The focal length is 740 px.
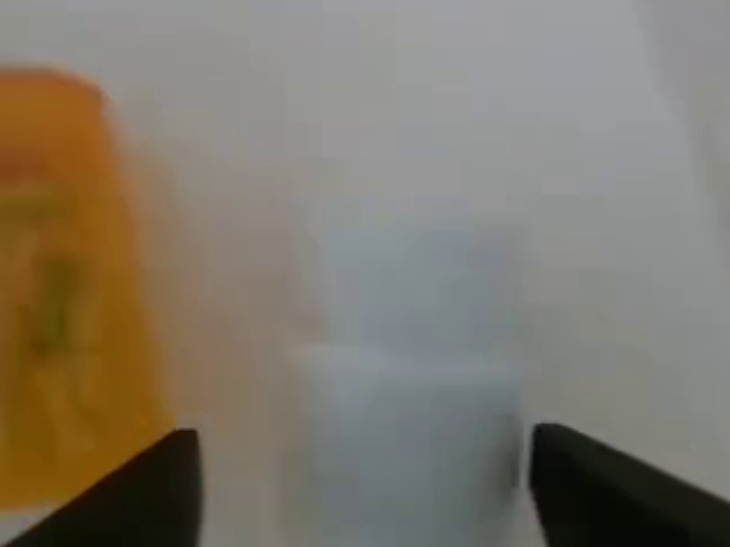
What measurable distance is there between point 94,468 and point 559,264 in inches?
3.76

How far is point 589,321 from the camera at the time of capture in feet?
0.50

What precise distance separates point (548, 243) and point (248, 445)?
72 mm

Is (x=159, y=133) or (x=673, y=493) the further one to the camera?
(x=159, y=133)

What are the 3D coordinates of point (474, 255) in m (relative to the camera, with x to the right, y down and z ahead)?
(0.017, -0.003, 0.123)

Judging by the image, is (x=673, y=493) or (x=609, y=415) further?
(x=609, y=415)

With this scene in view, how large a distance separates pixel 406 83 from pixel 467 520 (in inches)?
3.30

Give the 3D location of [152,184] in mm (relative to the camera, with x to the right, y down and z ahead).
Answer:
(-42, -17, 143)

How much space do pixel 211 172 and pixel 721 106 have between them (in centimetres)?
10.1

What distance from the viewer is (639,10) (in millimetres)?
152

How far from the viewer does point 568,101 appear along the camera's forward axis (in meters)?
0.15

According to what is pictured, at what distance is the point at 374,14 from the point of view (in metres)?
0.15

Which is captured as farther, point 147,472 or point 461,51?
point 461,51

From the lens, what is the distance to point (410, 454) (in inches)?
4.44

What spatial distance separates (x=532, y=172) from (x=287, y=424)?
6.9cm

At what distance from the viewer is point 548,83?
0.15 meters

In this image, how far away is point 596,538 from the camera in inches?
3.49

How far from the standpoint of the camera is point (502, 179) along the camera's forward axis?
0.15 metres

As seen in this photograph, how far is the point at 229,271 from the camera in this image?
0.477ft

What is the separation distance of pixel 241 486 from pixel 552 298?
0.07 meters

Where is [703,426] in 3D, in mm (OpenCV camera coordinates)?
(67, 31, 153)
